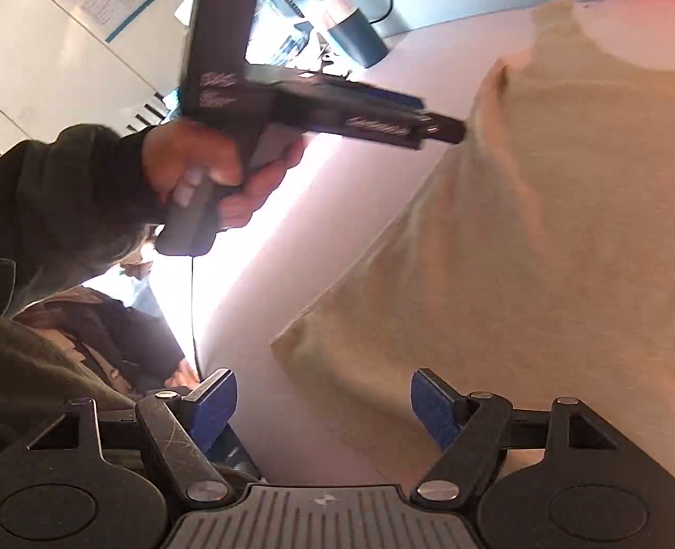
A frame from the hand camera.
the spot at pixel 355,422 vs the spot at pixel 576,348 depth delta (cm) ... 4.8
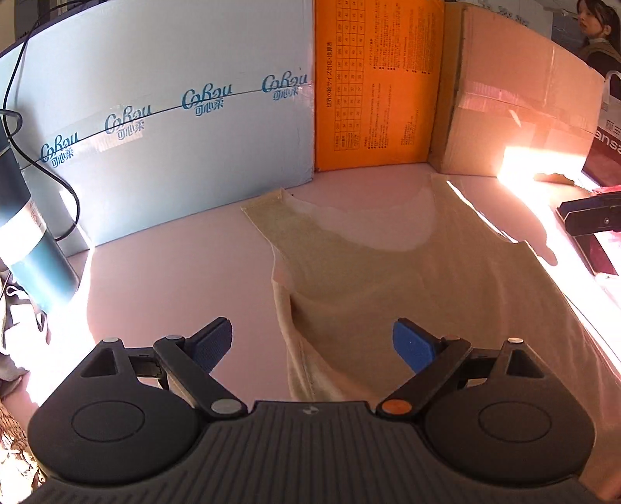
the spot at pixel 470,119 vs the spot at pixel 281,23 depth delta (cm) ... 12.0
